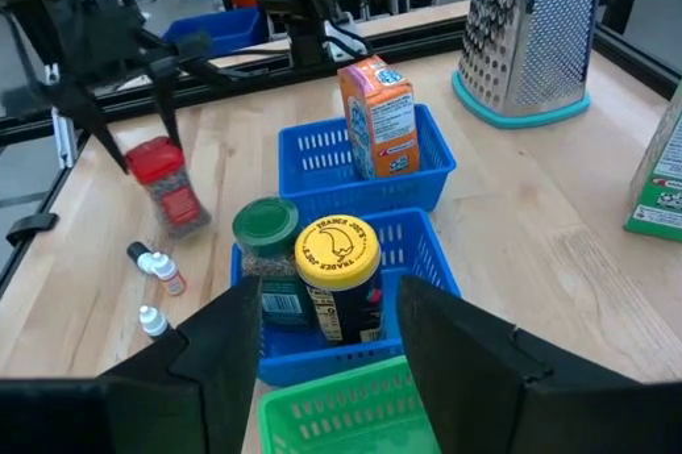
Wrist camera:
### Identify the one closer to the camera: the tin at (166, 184) or the orange cereal box at (381, 112).
The orange cereal box.

### how big is the tin at (166, 184) lengthwise
(in centimeters)
9.6cm.

### Estimate the tin at (166, 184)'s real width, not how big it looks in the image. (in centimeters)
4.0cm.

